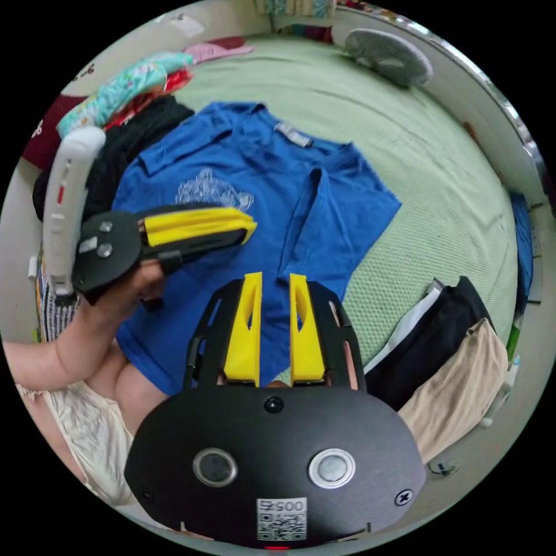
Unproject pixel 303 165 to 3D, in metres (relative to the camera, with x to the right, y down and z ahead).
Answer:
(0.035, -0.170, 0.203)

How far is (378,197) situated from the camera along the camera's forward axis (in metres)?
0.199

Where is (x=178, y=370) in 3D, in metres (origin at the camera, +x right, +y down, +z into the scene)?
(-0.165, 0.146, 0.207)

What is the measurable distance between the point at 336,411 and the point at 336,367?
0.069 ft

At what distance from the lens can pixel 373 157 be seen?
198 millimetres

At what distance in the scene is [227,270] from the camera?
207mm

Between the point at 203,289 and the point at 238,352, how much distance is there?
0.168m

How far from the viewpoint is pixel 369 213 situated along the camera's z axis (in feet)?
0.653

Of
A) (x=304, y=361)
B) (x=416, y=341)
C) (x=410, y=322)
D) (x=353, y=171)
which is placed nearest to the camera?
(x=304, y=361)

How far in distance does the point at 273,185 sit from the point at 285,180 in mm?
20

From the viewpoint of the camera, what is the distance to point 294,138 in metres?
0.196

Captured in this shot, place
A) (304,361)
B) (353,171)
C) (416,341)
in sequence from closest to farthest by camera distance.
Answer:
(304,361) → (416,341) → (353,171)

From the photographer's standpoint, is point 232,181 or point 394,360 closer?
point 394,360

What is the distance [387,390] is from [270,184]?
0.304 metres

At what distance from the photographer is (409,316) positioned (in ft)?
0.581

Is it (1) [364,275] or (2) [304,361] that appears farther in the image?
(1) [364,275]

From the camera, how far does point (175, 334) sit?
0.208m

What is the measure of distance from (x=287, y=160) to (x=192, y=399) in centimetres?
27.4

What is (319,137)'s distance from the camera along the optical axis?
0.202 meters

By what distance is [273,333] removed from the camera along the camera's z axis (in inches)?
7.91

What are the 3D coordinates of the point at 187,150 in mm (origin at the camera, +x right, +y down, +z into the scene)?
(-159, -225, 198)

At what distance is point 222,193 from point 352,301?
23.5 cm
